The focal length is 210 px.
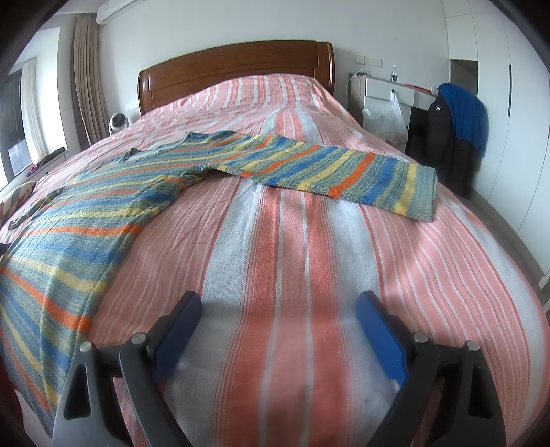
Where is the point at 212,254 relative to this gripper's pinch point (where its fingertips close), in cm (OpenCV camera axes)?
(-4.2, -2.4, 0.0)

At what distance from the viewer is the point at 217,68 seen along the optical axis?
128.3 cm

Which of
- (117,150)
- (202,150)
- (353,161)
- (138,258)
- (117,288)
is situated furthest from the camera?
(117,150)

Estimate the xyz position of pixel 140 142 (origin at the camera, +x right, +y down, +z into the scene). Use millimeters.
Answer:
(-404, -272, 485)

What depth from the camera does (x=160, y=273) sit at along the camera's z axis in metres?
0.116

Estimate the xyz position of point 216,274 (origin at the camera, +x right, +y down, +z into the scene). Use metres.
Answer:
(-0.035, 0.023, 0.118)

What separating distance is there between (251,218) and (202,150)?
216mm

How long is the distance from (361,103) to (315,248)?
155.8 cm

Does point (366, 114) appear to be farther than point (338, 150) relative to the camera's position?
Yes

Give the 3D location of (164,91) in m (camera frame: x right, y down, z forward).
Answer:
(-1.012, -1.288, 1.373)

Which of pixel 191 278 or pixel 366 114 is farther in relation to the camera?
pixel 366 114

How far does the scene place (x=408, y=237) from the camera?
129mm

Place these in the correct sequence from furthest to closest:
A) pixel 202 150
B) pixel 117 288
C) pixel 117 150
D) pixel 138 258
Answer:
pixel 117 150 > pixel 202 150 > pixel 138 258 > pixel 117 288

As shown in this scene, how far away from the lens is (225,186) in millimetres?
196

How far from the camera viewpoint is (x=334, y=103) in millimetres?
1070

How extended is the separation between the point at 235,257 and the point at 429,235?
0.137 metres

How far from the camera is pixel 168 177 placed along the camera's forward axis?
0.219 meters

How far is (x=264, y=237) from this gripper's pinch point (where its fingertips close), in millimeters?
37

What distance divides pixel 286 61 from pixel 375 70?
0.744 m

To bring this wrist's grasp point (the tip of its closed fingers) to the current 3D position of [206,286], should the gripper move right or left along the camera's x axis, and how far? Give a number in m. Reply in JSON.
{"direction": "left", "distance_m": 0.041}

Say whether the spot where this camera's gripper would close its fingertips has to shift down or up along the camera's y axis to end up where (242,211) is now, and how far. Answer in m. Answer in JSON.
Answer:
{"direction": "up", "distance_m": 0.054}

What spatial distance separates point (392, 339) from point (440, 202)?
0.157 meters

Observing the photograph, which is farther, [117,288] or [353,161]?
[353,161]

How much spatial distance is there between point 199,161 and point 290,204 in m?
0.175

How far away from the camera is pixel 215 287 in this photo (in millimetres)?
110

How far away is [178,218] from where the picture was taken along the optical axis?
0.518 feet

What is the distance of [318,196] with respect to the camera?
0.170 m
